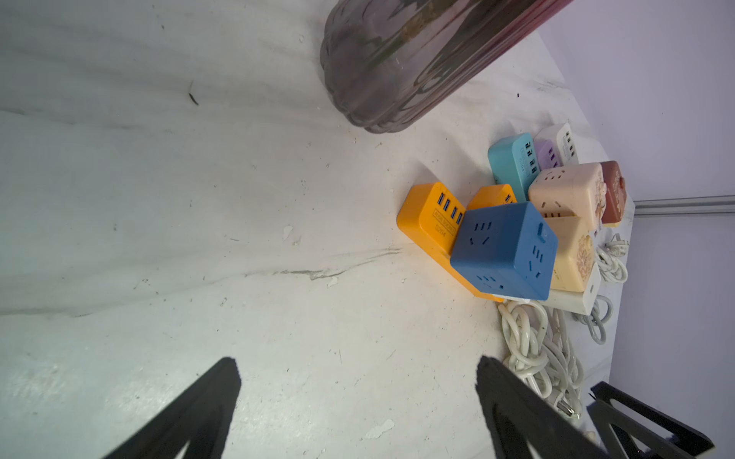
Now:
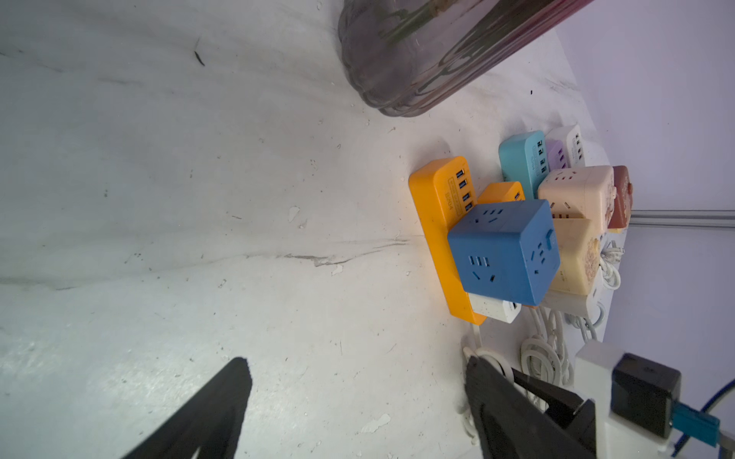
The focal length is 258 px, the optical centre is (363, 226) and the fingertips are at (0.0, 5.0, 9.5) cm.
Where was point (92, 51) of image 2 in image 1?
[97, 102]
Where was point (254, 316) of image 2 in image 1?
[255, 330]
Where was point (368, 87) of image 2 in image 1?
[352, 109]
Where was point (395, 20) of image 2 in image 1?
[372, 47]
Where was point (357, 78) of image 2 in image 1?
[341, 102]
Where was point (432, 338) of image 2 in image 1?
[432, 342]
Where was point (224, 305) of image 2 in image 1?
[226, 322]
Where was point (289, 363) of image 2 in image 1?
[290, 373]
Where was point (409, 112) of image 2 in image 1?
[393, 128]
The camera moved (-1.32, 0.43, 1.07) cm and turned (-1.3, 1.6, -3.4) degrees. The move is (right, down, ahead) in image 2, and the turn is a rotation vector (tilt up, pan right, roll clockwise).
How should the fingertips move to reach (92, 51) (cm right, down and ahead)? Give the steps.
Same point in image 1: (97, 102)
Lens distortion: small
With the camera's turn undone = (97, 102) rotated by (1.3, -1.6, 3.4) degrees = (87, 74)
Shift in y = 74 - 51 = 23 px
Pixels from centre = 74 - 226 = -152 px
Depth = (focal length * move down - pixels from centre * move ahead) / shift = (258 * 0.43 - (-152) * 1.07) / 23 = (110.94 - (-162.64)) / 23 = 273.58 / 23 = 11.9 cm
Right of the camera ~ -12.6 cm
Down from the camera ~ -7.6 cm
Offset = (right, down, depth) - fingertips = (-12.6, -7.6, 11.9) - (0.0, 5.0, 9.5) = (-12.6, -12.6, 2.4) cm
Between the fingers? no
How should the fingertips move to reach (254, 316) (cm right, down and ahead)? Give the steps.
Same point in image 1: (255, 330)
Lens distortion: small
With the camera's turn undone = (255, 330) rotated by (1.3, -1.6, 3.4) degrees = (242, 318)
Shift in x = 242 - 254 = -12 px
Pixels from centre = 242 - 363 = -121 px
Depth = (focal length * move right - pixels from centre * move ahead) / shift = (258 * (-1.32) - (-121) * 1.07) / (-12) = (-340.56 - (-129.47)) / (-12) = -211.09 / (-12) = 17.6 cm
Right of the camera ~ -7.5 cm
Down from the camera ~ 5.8 cm
Offset = (right, down, depth) - fingertips = (-7.5, 5.8, 17.6) - (0.0, 5.0, 9.5) = (-7.5, 0.8, 8.1) cm
Between the fingers? no
